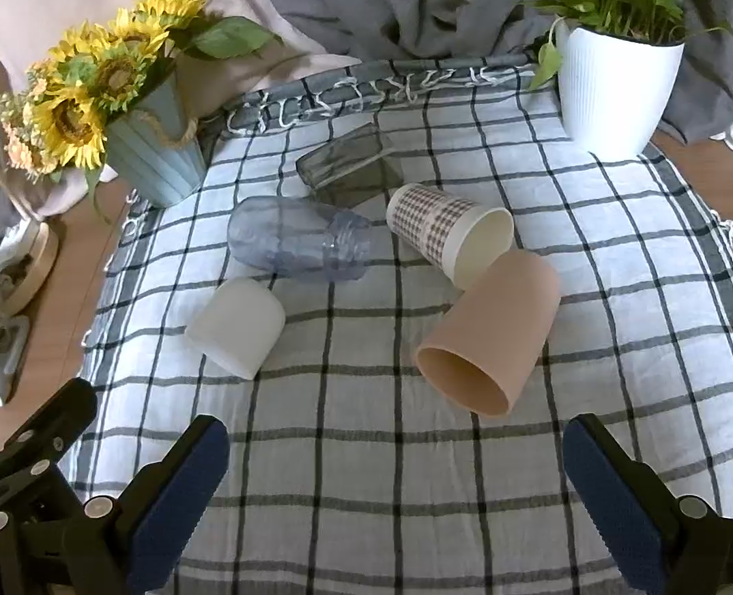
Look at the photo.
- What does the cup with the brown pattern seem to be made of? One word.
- Paper
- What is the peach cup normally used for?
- It is normally used for holding drinks.
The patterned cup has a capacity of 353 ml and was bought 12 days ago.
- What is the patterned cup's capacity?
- 353 ml
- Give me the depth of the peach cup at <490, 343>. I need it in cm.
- 24 centimetres
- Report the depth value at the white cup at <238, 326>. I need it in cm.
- 31 centimetres
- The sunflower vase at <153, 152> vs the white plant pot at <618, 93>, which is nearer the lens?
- the white plant pot
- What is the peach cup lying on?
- The peach cup is lying on a checked cloth.
